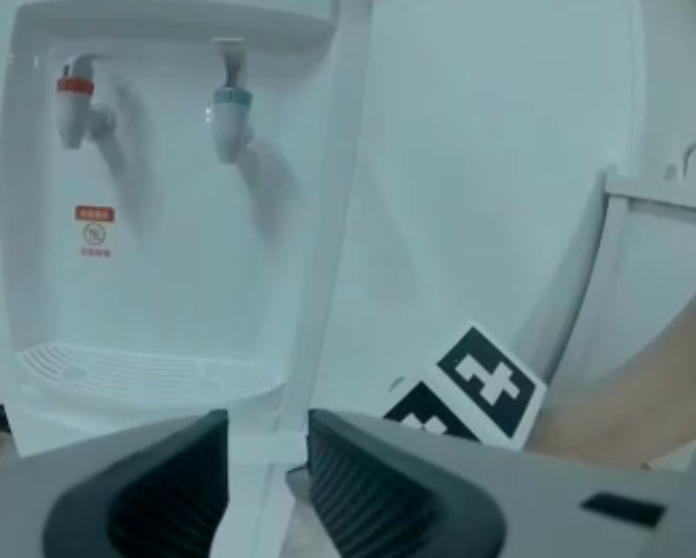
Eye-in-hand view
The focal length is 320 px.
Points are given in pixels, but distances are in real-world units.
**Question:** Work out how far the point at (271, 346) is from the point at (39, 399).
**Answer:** 224 mm

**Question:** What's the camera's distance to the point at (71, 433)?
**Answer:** 209 mm

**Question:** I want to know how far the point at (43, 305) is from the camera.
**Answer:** 198 mm

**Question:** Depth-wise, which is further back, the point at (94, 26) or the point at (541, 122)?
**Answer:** The point at (541, 122)

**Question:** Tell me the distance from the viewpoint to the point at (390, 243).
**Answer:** 581 mm

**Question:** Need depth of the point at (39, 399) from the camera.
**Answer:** 195 mm

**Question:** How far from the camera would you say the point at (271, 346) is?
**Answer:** 281 mm

